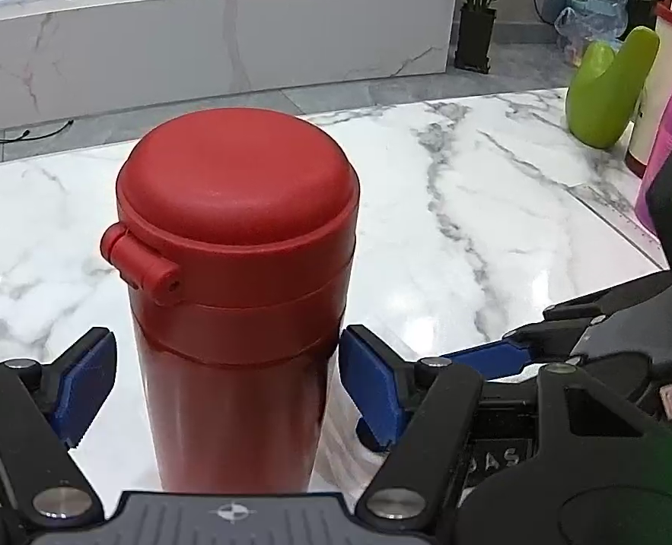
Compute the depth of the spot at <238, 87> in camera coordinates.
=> 1451 mm
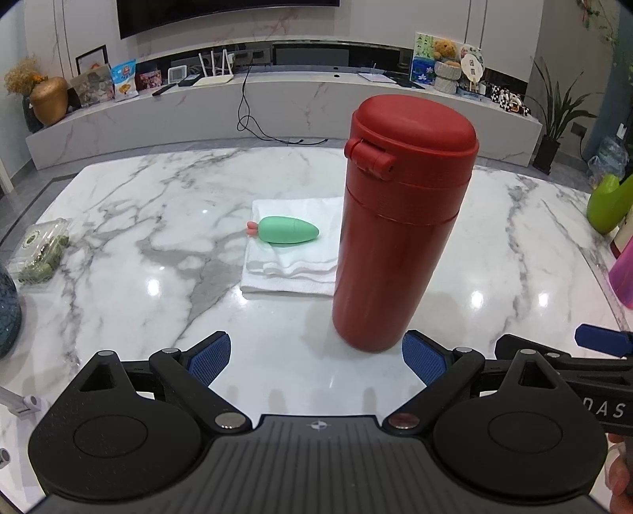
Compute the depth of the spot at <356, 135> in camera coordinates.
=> 114 mm
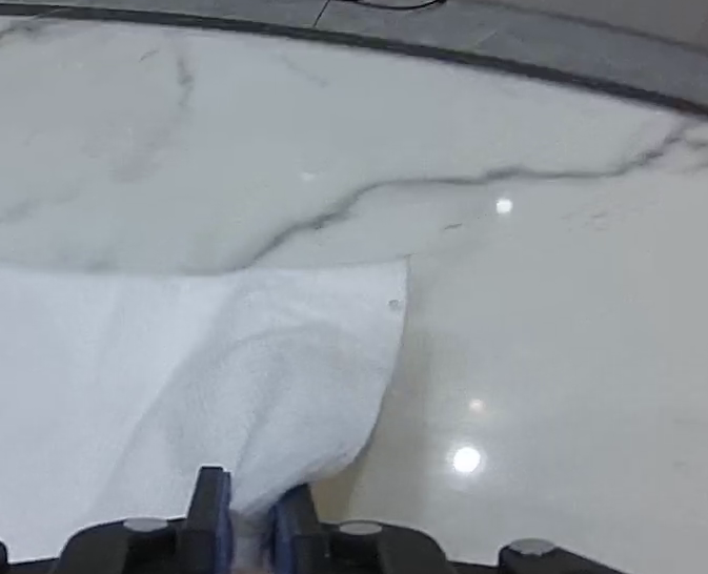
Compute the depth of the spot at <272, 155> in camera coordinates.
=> 285 mm
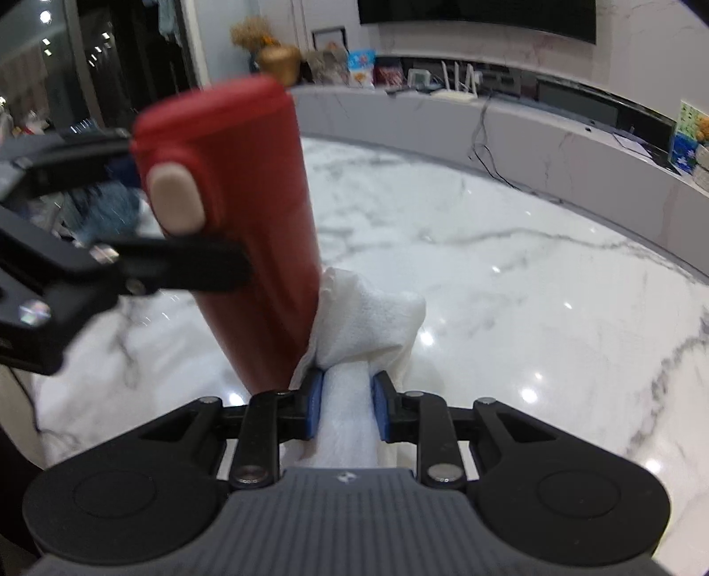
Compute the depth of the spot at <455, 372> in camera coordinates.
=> 203 mm
